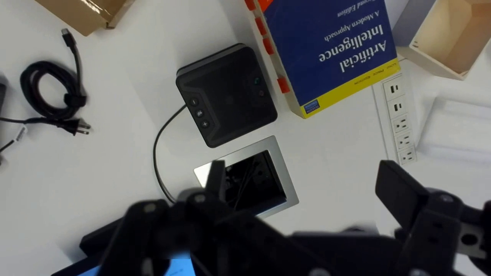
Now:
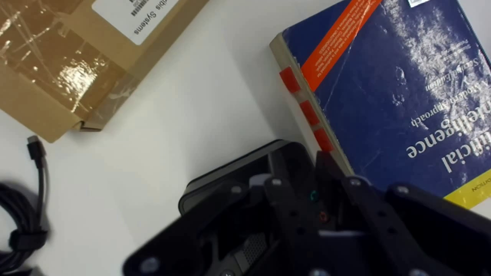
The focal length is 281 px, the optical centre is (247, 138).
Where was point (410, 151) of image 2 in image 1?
[321, 57]
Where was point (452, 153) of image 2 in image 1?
[347, 60]
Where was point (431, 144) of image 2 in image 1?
[335, 53]
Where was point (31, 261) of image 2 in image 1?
[78, 114]
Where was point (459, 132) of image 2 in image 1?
[354, 46]
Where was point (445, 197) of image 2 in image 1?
[337, 87]
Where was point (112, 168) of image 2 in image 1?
[125, 56]
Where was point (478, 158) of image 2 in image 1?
[362, 64]
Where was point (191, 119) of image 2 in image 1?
[179, 24]
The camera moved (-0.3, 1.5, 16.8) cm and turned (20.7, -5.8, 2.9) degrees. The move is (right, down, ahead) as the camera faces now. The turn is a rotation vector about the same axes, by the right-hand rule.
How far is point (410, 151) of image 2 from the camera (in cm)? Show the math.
Match in image 1: (321, 57)
Lens distortion: small
Without the rotation = (321, 57) rotated by (-20.7, 5.8, -2.9) degrees = (347, 156)
Parallax in x = 347 − 410 = -63 px
Pixels from centre = 347 − 247 = 100 px
Depth = (focal length × move right − pixels from centre × move ahead) / parallax = (281 × (-0.3) − 100 × 16.8) / (-63) = (-84.3 − 1680) / (-63) = -1764.3 / (-63) = 28.0 cm
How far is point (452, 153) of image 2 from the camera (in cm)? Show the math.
Match in image 1: (347, 60)
Lens distortion: small
Without the rotation = (347, 60) rotated by (-20.7, 5.8, -2.9) degrees = (375, 157)
Parallax in x = 375 − 452 = -77 px
Pixels from centre = 375 − 247 = 128 px
Depth = (focal length × move right − pixels from centre × move ahead) / parallax = (281 × (-0.3) − 128 × 16.8) / (-77) = (-84.3 − 2150.4) / (-77) = -2234.7 / (-77) = 29.0 cm
